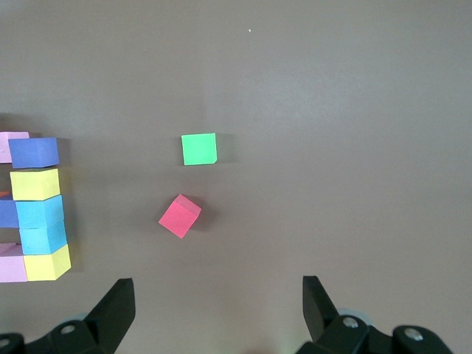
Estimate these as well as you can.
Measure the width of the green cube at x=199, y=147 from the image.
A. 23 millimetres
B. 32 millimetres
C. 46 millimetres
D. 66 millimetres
D
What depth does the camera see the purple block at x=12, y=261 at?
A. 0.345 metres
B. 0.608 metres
B
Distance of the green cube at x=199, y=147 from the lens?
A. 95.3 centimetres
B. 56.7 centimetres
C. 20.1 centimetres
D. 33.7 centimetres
B
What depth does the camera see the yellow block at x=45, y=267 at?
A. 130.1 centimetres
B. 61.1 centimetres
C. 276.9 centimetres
B
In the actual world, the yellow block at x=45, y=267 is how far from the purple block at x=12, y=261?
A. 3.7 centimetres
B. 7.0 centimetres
B
